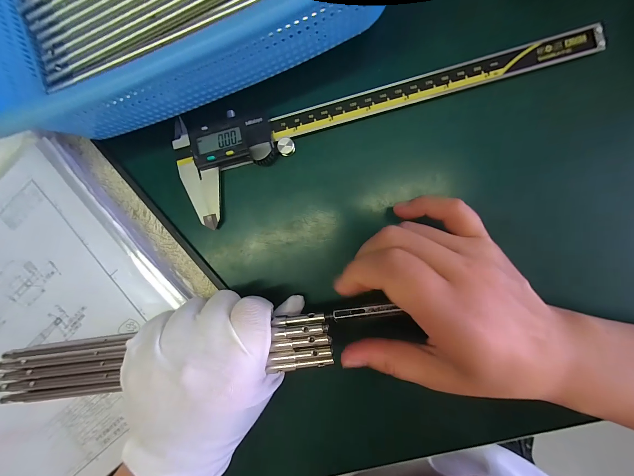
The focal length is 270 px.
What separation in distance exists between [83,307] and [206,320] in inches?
4.54

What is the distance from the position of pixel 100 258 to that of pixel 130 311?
4.3cm

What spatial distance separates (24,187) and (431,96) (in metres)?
0.295

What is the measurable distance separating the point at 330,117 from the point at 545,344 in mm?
179

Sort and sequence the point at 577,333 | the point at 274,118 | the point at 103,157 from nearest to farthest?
the point at 577,333 < the point at 274,118 < the point at 103,157

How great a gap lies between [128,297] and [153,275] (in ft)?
0.076

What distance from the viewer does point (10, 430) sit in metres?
0.202

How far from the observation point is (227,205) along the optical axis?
0.682 feet

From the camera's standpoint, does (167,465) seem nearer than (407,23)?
Yes

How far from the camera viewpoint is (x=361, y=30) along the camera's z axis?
0.581 feet

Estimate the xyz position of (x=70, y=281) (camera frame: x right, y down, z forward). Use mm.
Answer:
(-181, 32, 196)

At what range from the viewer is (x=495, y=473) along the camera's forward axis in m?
0.235

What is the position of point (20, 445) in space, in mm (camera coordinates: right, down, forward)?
(-223, 156, 201)

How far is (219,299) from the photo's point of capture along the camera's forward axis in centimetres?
16.3

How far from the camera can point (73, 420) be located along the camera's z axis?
199 mm

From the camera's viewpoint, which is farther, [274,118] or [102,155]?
[102,155]

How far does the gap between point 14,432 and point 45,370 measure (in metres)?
0.064

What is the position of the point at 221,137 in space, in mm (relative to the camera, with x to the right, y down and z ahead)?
(-67, -71, 189)

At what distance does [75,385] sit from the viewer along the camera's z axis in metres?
0.195

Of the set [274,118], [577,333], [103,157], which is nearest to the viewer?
[577,333]

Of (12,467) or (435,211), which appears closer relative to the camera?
(435,211)

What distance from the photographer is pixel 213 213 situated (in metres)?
0.199

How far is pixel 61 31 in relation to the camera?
0.633 ft
